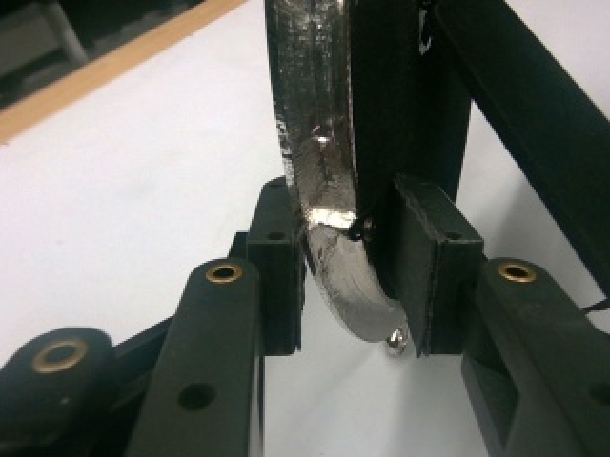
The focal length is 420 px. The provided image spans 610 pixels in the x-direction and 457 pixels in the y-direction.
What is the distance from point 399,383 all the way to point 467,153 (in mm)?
159

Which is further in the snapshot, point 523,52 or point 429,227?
point 523,52

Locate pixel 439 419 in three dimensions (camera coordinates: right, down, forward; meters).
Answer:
(0.049, 0.070, 0.149)

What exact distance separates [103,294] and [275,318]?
15.8 centimetres

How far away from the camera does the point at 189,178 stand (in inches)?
10.66

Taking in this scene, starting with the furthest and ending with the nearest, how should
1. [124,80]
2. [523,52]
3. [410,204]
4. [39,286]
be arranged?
[124,80] → [39,286] → [523,52] → [410,204]

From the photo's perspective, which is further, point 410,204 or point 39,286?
point 39,286

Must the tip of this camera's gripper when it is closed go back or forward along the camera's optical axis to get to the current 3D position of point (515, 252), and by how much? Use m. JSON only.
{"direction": "forward", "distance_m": 0.091}

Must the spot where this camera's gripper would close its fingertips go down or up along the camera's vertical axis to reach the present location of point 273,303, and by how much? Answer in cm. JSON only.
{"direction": "down", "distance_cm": 1.9}

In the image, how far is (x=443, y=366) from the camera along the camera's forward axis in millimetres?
163

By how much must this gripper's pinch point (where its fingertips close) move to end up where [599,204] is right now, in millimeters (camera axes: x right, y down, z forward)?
(74, -2, 5)

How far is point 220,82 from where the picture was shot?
14.55 inches

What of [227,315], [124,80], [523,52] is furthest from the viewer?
[124,80]

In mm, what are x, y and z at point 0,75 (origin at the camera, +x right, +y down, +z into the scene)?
(-1289, -652, 1801)

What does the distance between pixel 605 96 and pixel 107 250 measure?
344 millimetres

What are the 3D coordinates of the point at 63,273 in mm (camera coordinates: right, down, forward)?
(-127, 24, 222)

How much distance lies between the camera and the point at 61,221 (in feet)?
0.827

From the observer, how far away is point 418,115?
0.113 m

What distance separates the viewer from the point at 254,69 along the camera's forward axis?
381 millimetres

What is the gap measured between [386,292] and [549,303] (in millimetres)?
41

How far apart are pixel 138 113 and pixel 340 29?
1.004 ft

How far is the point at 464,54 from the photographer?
0.116m

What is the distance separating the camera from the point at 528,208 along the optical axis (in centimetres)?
21.8

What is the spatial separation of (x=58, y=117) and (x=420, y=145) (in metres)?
0.338

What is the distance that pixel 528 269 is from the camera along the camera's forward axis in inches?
2.96

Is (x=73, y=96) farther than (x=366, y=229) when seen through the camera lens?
Yes

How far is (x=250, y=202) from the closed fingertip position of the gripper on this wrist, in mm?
145
